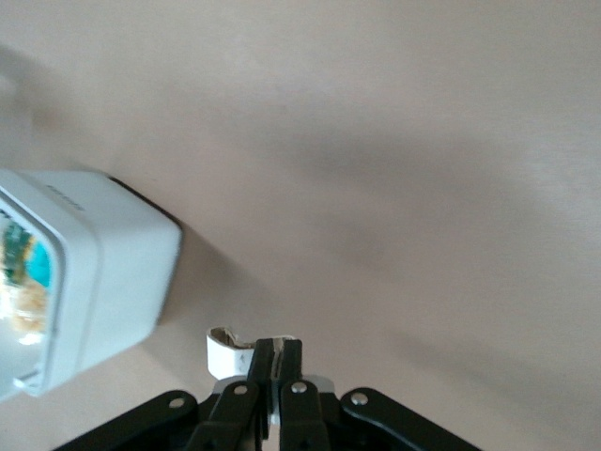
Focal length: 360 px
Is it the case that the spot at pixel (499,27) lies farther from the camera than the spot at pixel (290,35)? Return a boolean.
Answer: False
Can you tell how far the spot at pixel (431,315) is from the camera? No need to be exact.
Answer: That's 256 mm.
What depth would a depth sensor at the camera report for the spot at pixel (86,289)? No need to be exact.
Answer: That's 269 mm.
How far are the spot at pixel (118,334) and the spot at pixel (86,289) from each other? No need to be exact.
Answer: roughly 77 mm
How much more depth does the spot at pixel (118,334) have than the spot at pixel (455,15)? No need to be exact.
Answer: by 102 mm
